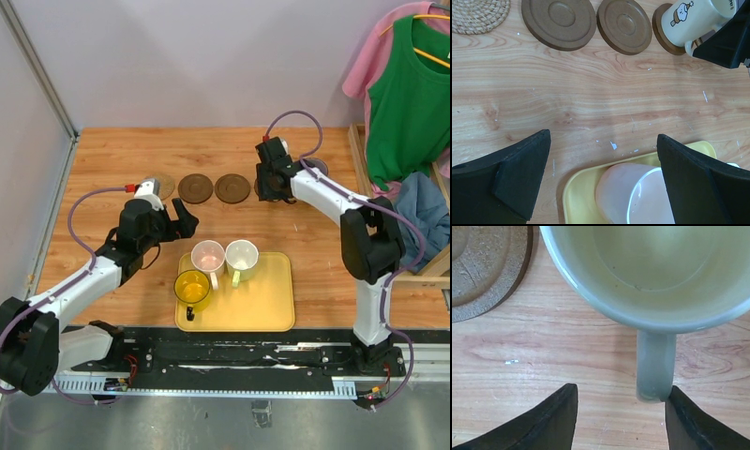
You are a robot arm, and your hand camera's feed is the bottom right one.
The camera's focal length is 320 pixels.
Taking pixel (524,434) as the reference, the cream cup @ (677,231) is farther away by 91 millimetres.
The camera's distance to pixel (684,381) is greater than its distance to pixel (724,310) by 111 millimetres.
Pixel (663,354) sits 111 millimetres from the camera.
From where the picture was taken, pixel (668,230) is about 181 millimetres away.
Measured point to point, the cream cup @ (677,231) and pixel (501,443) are 149 millimetres apart.
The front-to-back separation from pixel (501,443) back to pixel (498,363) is 133 millimetres.
